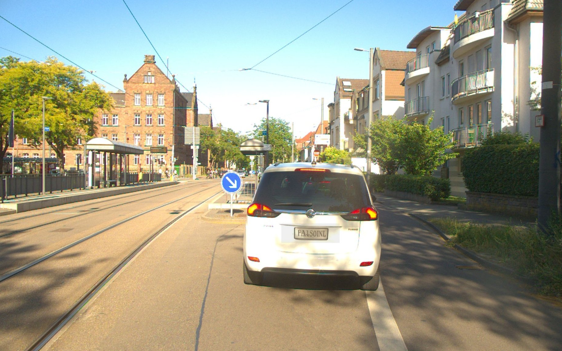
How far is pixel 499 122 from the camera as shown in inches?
984

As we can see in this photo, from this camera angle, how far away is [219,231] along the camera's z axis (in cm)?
1234

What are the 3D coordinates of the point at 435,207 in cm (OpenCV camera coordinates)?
(673, 131, 2140)

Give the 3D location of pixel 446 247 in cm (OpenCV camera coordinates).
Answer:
(360, 149, 1071)

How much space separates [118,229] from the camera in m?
12.7

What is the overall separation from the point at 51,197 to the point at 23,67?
117ft

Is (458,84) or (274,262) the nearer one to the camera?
(274,262)

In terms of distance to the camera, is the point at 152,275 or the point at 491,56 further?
the point at 491,56

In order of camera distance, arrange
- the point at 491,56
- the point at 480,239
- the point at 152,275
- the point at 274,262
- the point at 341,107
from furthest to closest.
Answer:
the point at 341,107 > the point at 491,56 > the point at 480,239 > the point at 152,275 > the point at 274,262

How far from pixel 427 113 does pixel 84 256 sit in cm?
3063

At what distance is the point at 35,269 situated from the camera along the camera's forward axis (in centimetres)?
771

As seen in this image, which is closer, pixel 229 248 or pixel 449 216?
pixel 229 248

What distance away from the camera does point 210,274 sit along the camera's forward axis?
7.36m

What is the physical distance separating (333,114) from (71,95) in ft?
120

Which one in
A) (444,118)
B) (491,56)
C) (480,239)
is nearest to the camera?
(480,239)

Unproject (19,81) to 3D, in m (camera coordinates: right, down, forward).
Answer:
(-27.42, -9.42, 52.19)

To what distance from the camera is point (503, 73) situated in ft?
81.0

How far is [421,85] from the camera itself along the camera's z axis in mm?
36950

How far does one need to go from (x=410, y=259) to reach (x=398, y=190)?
780 inches

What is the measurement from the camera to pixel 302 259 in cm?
587

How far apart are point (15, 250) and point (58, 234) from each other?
236 centimetres

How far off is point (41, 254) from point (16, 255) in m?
0.40

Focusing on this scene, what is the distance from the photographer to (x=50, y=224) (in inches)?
558
